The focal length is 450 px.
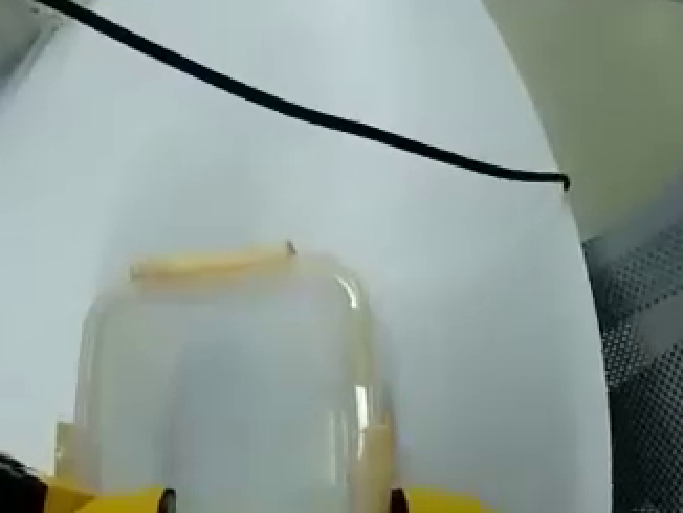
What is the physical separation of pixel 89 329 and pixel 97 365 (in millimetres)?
25

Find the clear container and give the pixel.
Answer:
(239,482)

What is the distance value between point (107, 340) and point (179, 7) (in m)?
0.34

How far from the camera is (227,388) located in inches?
7.98

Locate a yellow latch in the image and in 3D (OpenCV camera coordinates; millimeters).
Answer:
(212,266), at (-70, 5, 234)

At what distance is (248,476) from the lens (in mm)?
182

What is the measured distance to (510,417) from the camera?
0.581 feet

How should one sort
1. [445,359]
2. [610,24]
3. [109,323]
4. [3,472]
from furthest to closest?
[610,24] → [109,323] → [445,359] → [3,472]

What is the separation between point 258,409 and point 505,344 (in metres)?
0.12

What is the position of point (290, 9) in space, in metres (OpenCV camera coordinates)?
(-0.039, -0.211, 0.335)

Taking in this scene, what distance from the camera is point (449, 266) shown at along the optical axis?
0.699 ft

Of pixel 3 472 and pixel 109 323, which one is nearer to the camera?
pixel 3 472

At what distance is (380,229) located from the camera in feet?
0.75

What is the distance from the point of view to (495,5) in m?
1.55

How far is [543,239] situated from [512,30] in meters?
1.63

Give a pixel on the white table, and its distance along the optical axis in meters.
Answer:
[334, 32], 0.309 meters

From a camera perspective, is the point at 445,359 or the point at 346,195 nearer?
the point at 445,359

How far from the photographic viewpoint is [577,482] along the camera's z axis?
6.20 inches

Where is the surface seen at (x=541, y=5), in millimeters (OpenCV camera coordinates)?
(862, -1067, 1522)

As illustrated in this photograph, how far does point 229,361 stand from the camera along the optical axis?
0.685ft
